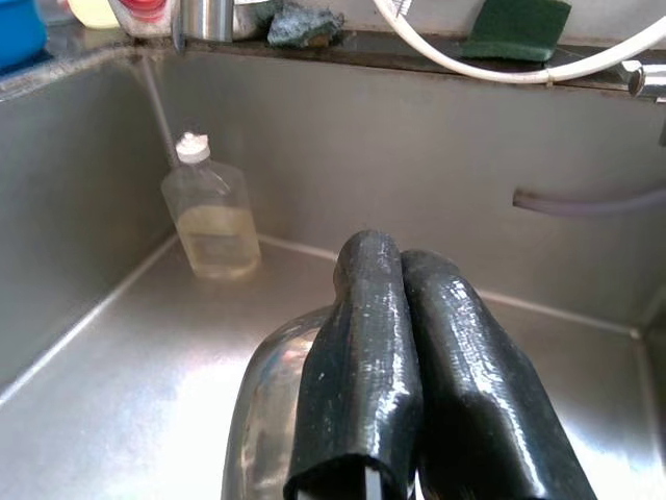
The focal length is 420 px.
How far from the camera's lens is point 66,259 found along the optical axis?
1.259 feet

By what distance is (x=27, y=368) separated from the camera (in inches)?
14.59

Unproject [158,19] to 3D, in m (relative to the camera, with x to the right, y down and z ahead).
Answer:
(-0.163, -0.206, 0.380)

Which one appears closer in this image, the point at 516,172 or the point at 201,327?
the point at 516,172

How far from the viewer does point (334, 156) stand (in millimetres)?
395

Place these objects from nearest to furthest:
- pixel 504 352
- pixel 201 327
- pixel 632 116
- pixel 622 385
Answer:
pixel 504 352
pixel 632 116
pixel 622 385
pixel 201 327

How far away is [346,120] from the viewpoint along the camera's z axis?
0.37 meters

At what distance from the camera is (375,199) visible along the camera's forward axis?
406 mm

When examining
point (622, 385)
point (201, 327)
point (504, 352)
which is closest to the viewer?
point (504, 352)

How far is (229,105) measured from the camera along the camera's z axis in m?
0.41

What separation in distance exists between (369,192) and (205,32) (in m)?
0.24

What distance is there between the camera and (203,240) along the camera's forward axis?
429mm

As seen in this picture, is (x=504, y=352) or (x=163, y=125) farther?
(x=163, y=125)

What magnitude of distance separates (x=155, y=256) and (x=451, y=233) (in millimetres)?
338

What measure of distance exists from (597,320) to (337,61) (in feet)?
1.10

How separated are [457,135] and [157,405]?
1.111ft

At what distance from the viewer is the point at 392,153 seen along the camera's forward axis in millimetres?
368

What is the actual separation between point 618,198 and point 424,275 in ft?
1.03

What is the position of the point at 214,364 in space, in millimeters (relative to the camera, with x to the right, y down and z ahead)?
(-112, 113, 385)

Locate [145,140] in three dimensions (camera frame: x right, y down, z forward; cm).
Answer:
(-20.2, -10.9, 43.8)

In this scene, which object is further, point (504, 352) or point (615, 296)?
point (615, 296)

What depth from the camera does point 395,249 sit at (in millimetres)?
88

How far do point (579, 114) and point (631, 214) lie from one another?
0.09 metres
